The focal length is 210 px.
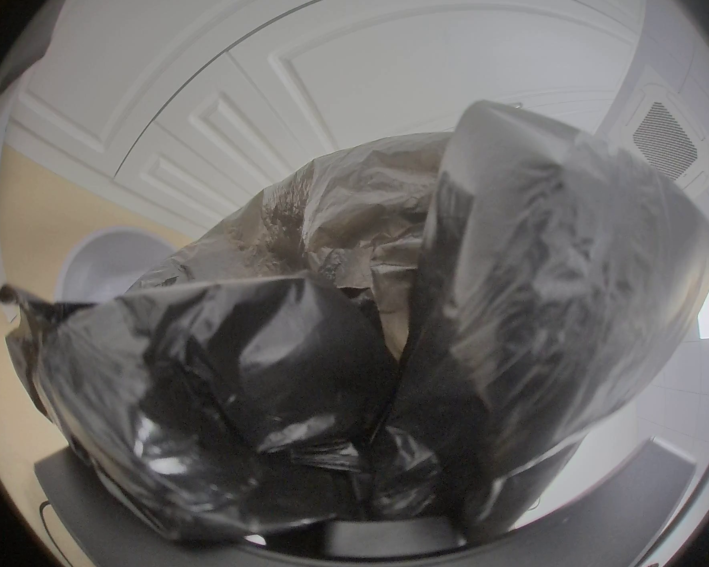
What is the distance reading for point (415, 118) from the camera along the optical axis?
1.341 feet

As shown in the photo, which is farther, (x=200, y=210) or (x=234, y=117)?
(x=200, y=210)

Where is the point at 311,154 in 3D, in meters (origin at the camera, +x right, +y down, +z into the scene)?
(-0.104, -0.302, 0.434)

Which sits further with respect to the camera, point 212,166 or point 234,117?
point 212,166

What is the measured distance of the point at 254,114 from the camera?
30.1cm

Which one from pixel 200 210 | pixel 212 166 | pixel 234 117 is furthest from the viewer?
pixel 200 210

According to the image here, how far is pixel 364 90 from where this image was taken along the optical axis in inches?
12.55

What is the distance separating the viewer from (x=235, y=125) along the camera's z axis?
30.5cm

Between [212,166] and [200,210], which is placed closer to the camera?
[212,166]

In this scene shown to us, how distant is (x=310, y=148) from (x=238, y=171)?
0.17 m

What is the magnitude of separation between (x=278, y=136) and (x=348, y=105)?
16.0 centimetres

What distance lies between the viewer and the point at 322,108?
33.5 cm

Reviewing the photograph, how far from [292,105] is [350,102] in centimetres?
11.6

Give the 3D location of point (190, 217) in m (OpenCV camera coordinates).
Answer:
(-0.452, -0.179, 0.467)

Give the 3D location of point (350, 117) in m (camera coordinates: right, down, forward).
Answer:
(-0.011, -0.358, 0.373)

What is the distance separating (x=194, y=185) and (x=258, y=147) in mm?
183

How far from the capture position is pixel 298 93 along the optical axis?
29.3 centimetres

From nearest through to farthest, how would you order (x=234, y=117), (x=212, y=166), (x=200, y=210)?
1. (x=234, y=117)
2. (x=212, y=166)
3. (x=200, y=210)

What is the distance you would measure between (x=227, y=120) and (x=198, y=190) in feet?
0.65

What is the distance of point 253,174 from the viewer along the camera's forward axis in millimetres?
431

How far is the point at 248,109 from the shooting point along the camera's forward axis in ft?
0.94

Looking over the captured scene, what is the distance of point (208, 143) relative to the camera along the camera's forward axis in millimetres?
314

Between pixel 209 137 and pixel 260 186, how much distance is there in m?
0.18
